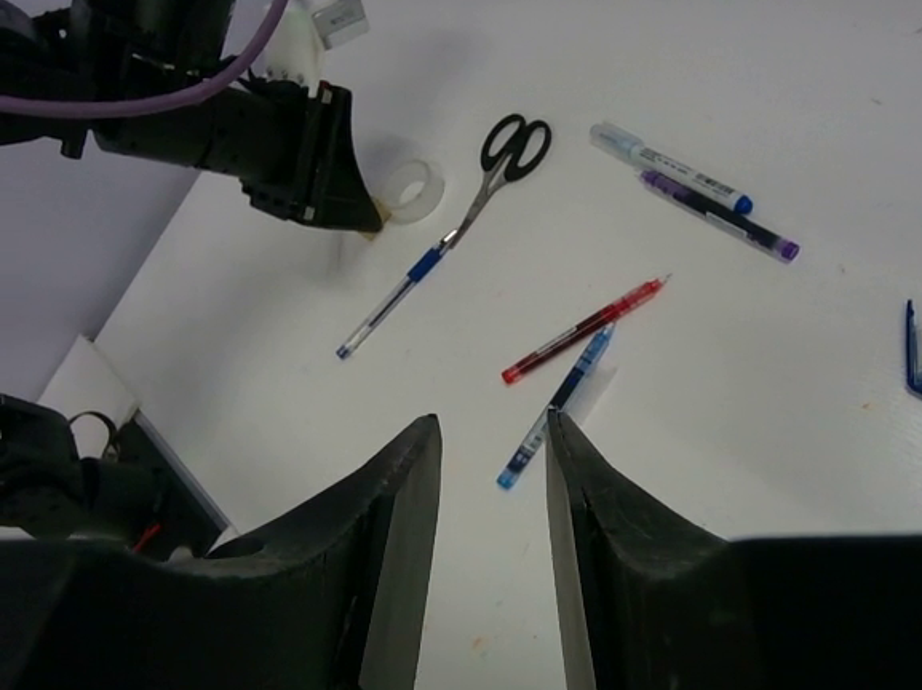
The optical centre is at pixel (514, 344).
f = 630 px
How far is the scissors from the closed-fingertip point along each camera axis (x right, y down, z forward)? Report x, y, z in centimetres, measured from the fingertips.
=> (-0.4, -15.7, 33.2)
